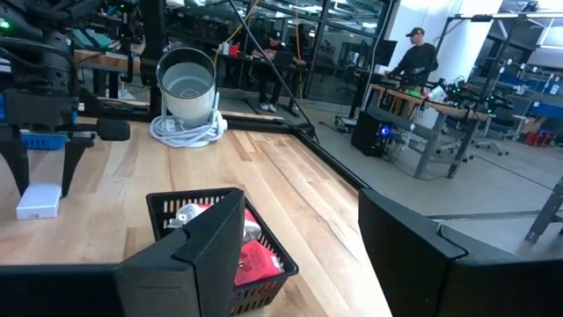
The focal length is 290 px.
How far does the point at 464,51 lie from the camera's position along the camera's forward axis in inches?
134.56

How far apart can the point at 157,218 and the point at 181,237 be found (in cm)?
27.8

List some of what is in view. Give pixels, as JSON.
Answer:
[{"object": "person", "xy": [418, 57]}]

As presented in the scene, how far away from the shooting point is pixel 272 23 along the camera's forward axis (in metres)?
3.863

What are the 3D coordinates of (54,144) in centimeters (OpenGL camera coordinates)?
(-36.0, 2.2, -45.1)

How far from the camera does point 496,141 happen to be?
4.518 meters

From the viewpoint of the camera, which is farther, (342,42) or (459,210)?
(342,42)

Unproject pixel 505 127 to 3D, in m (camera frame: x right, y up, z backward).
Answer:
(3.229, 0.449, -4.063)

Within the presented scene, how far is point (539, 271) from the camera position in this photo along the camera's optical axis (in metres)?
0.039

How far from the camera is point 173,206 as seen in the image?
1.123ft

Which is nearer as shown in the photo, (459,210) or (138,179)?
(138,179)

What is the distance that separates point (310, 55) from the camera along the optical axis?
397.7cm

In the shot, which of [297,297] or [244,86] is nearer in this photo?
[297,297]

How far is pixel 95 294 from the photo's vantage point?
0.115ft

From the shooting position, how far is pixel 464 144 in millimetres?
3108

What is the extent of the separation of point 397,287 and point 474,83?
161.94 inches

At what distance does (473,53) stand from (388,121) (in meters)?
1.383

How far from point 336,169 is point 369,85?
312.0 centimetres
